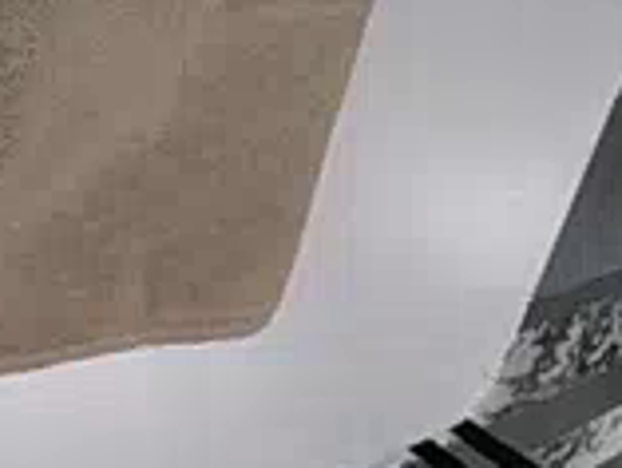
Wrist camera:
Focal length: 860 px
**Question:** For the spot at pixel [576, 406] and the spot at pixel [303, 49], which is farther from the camera?
[1] the spot at pixel [576, 406]
[2] the spot at pixel [303, 49]
**Answer:** 1

**Question:** Check which of the spot at pixel [215, 152] and the spot at pixel [449, 247] is farther from the camera.
[1] the spot at pixel [215, 152]
[2] the spot at pixel [449, 247]
**Answer:** 2

**Question:** what is distance between the spot at pixel [414, 200] and the spot at pixel [576, 406]
[1] 342.1 cm
[2] 726.5 cm
[3] 161.1 cm
**Answer:** 1

